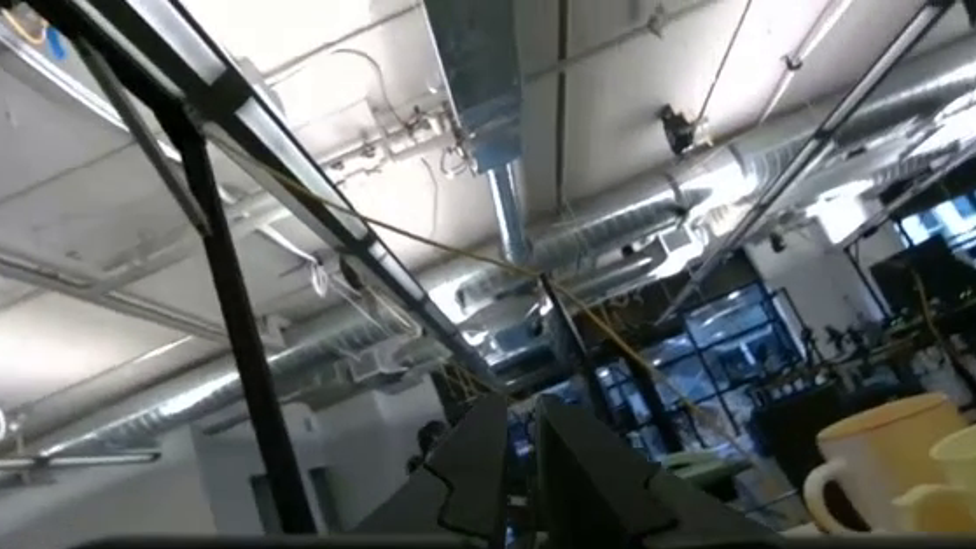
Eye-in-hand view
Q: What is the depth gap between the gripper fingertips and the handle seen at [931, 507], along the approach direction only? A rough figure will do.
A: The forward distance from the fingertips along the approach axis to the handle seen at [931, 507] is 15 centimeters.
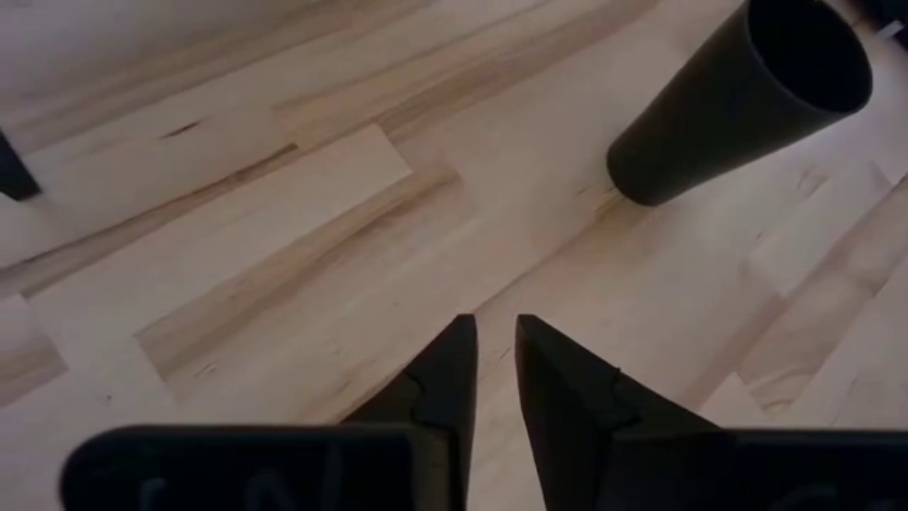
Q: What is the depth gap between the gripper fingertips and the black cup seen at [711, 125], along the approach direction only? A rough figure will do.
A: The forward distance from the fingertips along the approach axis to the black cup seen at [711, 125] is 16 centimeters.
